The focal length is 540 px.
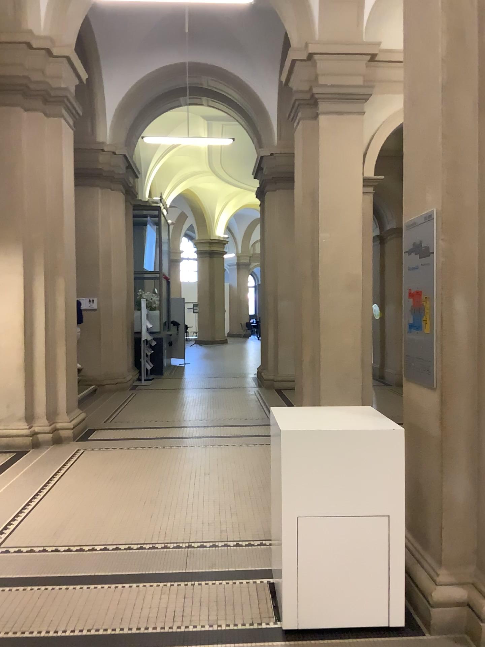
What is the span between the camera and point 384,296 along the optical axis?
333 centimetres

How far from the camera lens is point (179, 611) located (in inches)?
110

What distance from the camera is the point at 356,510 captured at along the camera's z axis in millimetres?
2594

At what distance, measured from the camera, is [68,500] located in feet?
14.2

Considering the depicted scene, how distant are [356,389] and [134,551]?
1.79 meters

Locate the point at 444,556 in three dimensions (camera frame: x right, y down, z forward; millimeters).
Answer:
(1033, 1218, 2734)

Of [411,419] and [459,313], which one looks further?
[411,419]

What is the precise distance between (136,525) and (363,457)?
6.72ft

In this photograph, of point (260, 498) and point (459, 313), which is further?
point (260, 498)

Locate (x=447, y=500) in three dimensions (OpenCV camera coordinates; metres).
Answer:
(1.02, 0.91, 2.67)

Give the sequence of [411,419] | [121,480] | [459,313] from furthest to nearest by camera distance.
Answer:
1. [121,480]
2. [411,419]
3. [459,313]

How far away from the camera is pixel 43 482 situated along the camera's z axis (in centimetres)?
468

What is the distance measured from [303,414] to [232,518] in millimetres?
1628

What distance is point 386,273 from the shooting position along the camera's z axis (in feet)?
10.8

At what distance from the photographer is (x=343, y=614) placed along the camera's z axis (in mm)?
2609

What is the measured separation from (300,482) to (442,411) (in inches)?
31.3

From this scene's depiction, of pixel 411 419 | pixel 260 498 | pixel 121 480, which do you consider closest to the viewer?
pixel 411 419

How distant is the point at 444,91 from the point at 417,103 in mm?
250

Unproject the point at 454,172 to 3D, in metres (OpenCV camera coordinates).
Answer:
(1.04, -0.70, 2.61)

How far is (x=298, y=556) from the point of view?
8.51ft

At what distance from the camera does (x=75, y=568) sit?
128 inches

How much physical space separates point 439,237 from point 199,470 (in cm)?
324
